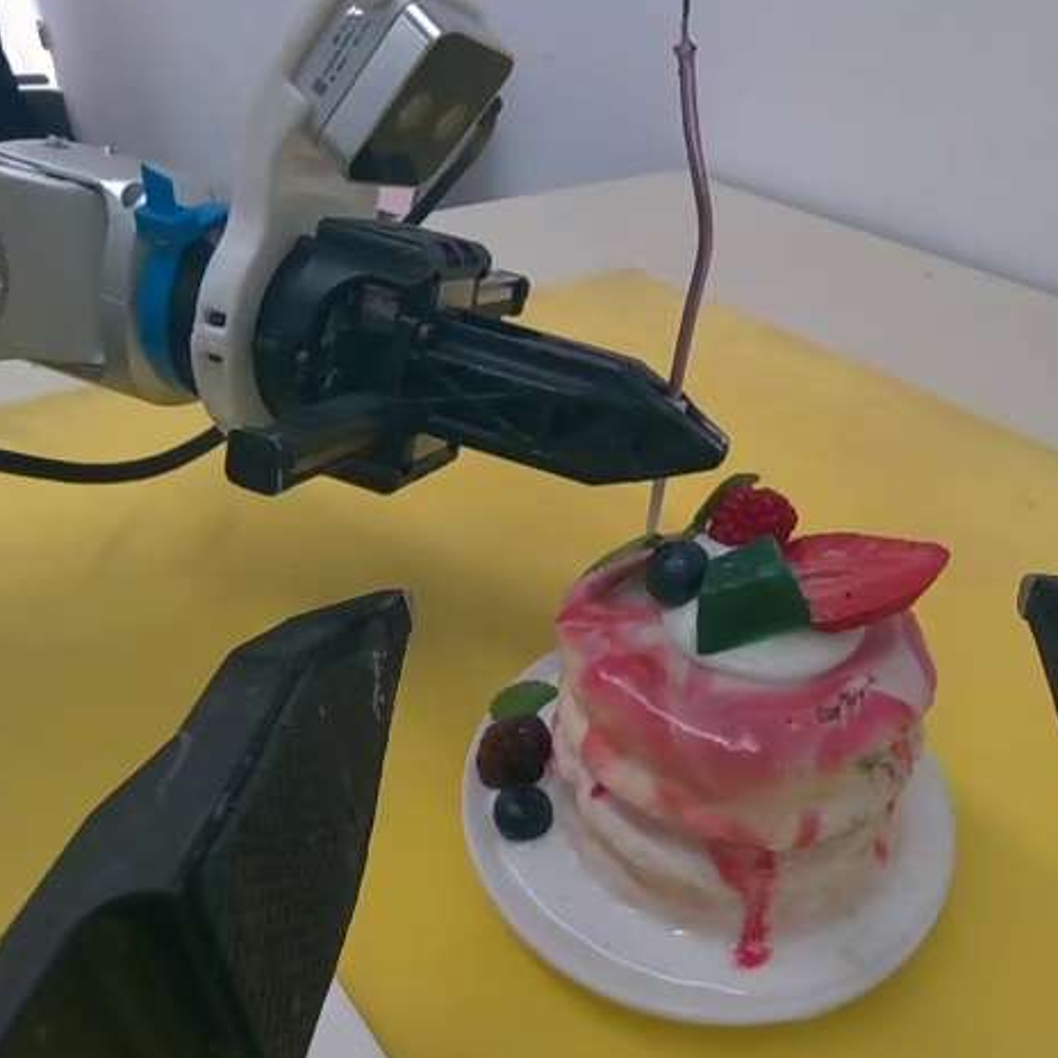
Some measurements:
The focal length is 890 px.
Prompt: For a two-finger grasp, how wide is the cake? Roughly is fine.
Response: Around 77 millimeters.

